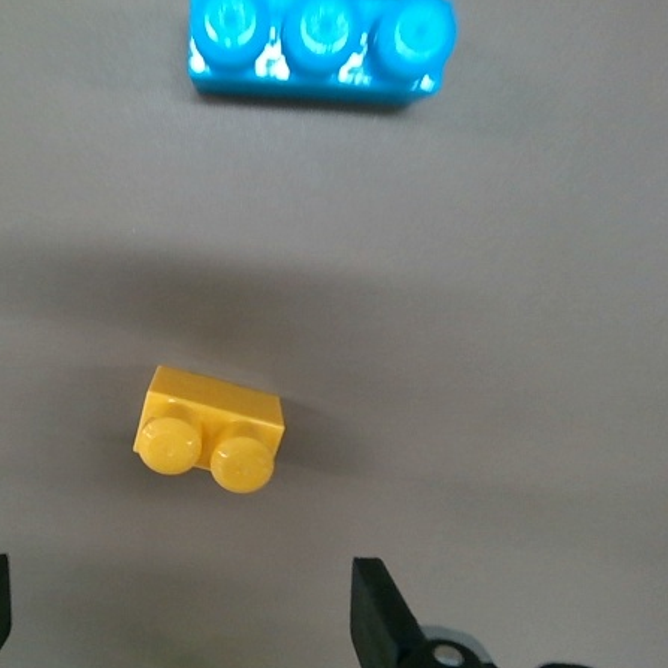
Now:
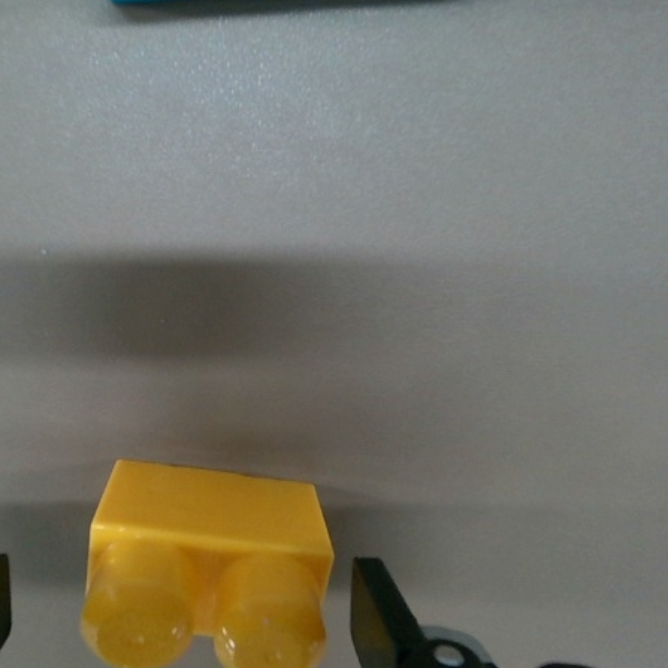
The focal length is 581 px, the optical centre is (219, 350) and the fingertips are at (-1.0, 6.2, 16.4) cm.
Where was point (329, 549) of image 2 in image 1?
[282, 426]
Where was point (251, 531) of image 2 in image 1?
[238, 410]
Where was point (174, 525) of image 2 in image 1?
[193, 399]
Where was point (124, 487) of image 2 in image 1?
[164, 378]
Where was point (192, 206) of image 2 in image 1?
[227, 215]
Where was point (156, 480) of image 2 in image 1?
[183, 378]
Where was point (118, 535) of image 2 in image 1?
[161, 399]
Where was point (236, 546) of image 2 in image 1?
[228, 415]
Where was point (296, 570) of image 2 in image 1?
[261, 432]
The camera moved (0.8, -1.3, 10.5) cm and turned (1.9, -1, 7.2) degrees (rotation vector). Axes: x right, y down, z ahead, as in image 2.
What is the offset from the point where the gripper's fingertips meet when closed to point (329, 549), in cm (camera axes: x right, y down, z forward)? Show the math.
Same point in image 1: (282, 426)
Lens distortion: small
Corrected for the turn = (282, 426) rotated by (-1.9, 1, -7.2) degrees = (303, 437)
Parallax in y = 437 − 549 = -112 px
Pixels from centre = 437 − 350 = 87 px
Depth = (focal length × move down − pixels from centre × move ahead) / parallax = (581 × (-1.3) − 87 × 10.5) / (-112) = (-755.3 − 913.5) / (-112) = -1668.8 / (-112) = 14.9 cm
Right of the camera = (x − centre x) × depth / focal length = (329 − 219) × 14.9 / 581 = 2.8 cm
Down from the camera = (y − centre y) × depth / focal length = (549 − 350) × 14.9 / 581 = 5.1 cm
From the fingertips = (right, down, depth) − fingertips = (2.8, 5.1, 14.9) − (-1.0, 6.2, 16.4) = (3.8, -1.1, -1.5) cm
Between the fingers? maybe
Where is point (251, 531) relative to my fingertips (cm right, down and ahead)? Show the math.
Same point in image 1: (238, 410)
Lens distortion: small
Corrected for the turn = (238, 410) rotated by (-1.9, 1, -7.2) degrees = (257, 426)
Parallax in y = 426 − 531 = -105 px
Pixels from centre = 426 − 350 = 76 px
Depth = (focal length × move down − pixels from centre × move ahead) / parallax = (581 × (-1.3) − 76 × 10.5) / (-105) = (-755.3 − 798) / (-105) = -1553.3 / (-105) = 14.8 cm
Right of the camera = (x − centre x) × depth / focal length = (251 − 219) × 14.8 / 581 = 0.8 cm
Down from the camera = (y − centre y) × depth / focal length = (531 − 350) × 14.8 / 581 = 4.6 cm
From the fingertips = (right, down, depth) − fingertips = (0.8, 4.6, 14.8) − (-1.0, 6.2, 16.4) = (1.8, -1.6, -1.6) cm
Between the fingers? maybe
